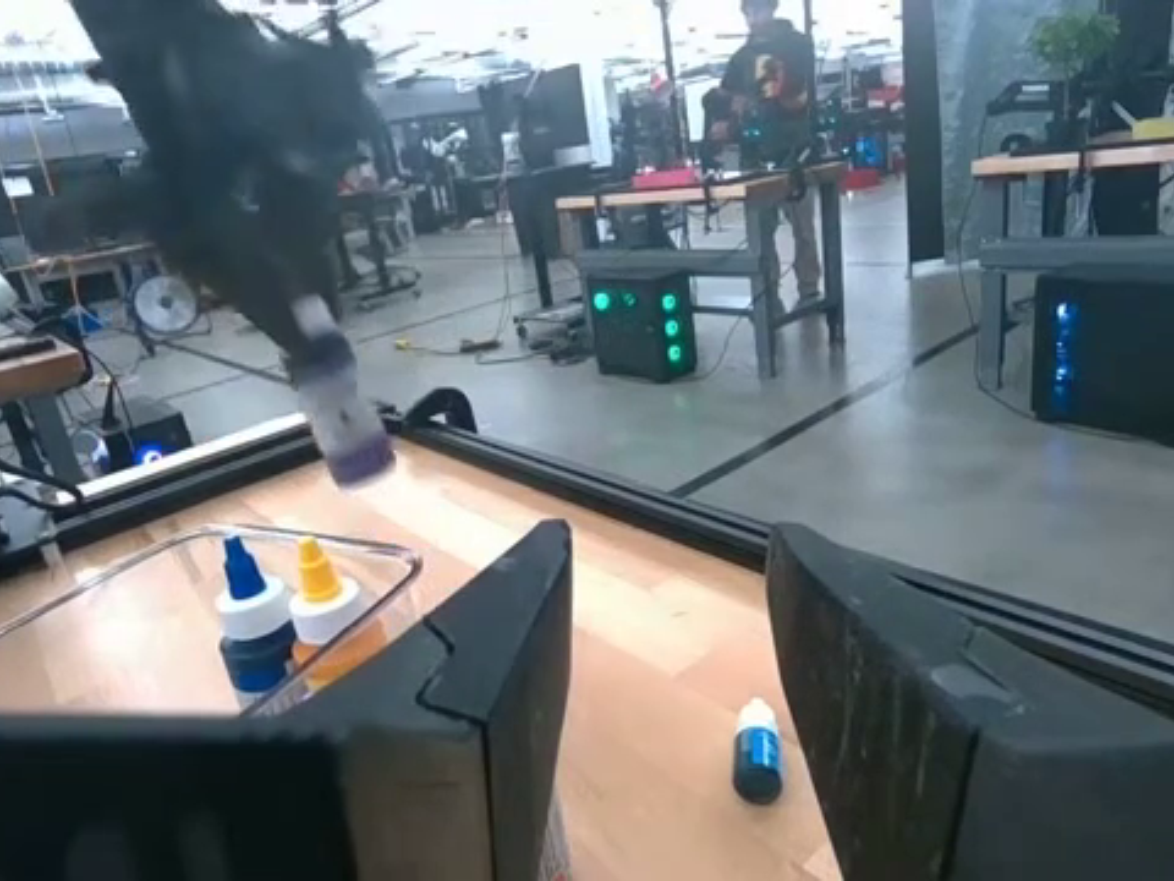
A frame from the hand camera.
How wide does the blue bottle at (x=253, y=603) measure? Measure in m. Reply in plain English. For the blue bottle at (x=253, y=603), the width is 0.027 m.
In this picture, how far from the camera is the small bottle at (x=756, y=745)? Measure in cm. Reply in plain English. The depth of the small bottle at (x=756, y=745) is 31.0 cm.
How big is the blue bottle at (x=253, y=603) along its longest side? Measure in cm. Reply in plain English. Measured along its longest side, the blue bottle at (x=253, y=603) is about 5.8 cm.
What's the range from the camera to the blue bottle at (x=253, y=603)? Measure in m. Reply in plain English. From where the picture was taken, the blue bottle at (x=253, y=603) is about 0.312 m away.
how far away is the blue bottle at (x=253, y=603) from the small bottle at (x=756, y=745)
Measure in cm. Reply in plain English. A straight line from the small bottle at (x=756, y=745) to the blue bottle at (x=253, y=603) would be 20.7 cm long.
